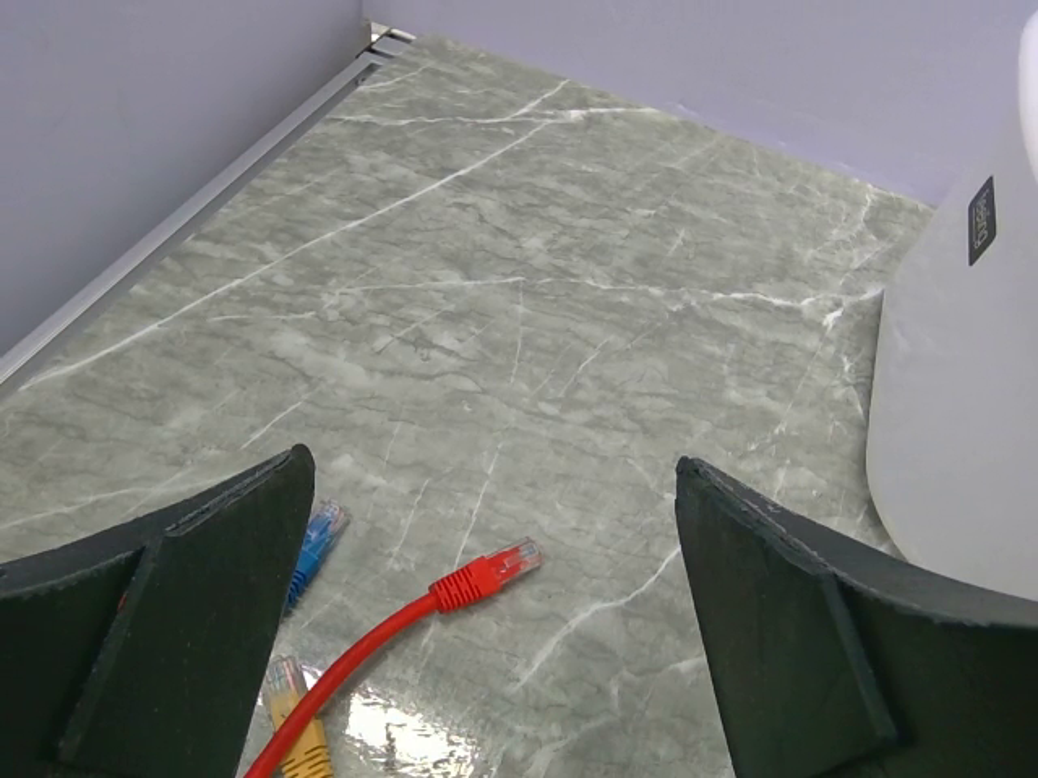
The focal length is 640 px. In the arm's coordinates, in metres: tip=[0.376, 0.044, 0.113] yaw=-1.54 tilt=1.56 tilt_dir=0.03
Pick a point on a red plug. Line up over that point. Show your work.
Red plug: pixel (480, 579)
Going straight down, the gripper lands at: (457, 602)
Offset right in the image ≈ 0.008 m
Offset up in the image ≈ 0.009 m
Image right, in the arm's axes = (cos(yaw), sin(yaw)) = (cos(-1.54), sin(-1.54)) = (0.031, -1.000)
Image up, in the arm's axes = (-sin(yaw), cos(yaw)) = (1.000, 0.031)
Move = offset right · image right + offset up · image up = 0.008 · (0.031, -1.000) + 0.009 · (1.000, 0.031) = (0.009, -0.008) m
Target = tip + move = (0.376, 0.044) + (0.009, -0.008) = (0.385, 0.036) m
Length of the move = √(0.009² + (-0.008)²) = 0.012 m
Lined up before moving (within 0.02 m)? 0.012 < 0.02, so yes
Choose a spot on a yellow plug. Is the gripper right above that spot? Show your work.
Yellow plug: pixel (283, 697)
Going straight down, the gripper lands at: (457, 602)
Offset right in the image ≈ -0.052 m
Offset up in the image ≈ -0.031 m
Image right, in the arm's axes = (cos(yaw), sin(yaw)) = (cos(-1.54), sin(-1.54)) = (0.031, -1.000)
Image up, in the arm's axes = (-sin(yaw), cos(yaw)) = (1.000, 0.031)
Move = offset right · image right + offset up · image up = -0.052 · (0.031, -1.000) + (-0.031) · (1.000, 0.031) = (-0.033, 0.051) m
Target = tip + move = (0.376, 0.044) + (-0.033, 0.051) = (0.343, 0.095) m
Length of the move = √((-0.033)² + 0.051²) = 0.061 m
Lined up (within 0.02 m)? 0.061 ≥ 0.02, so no
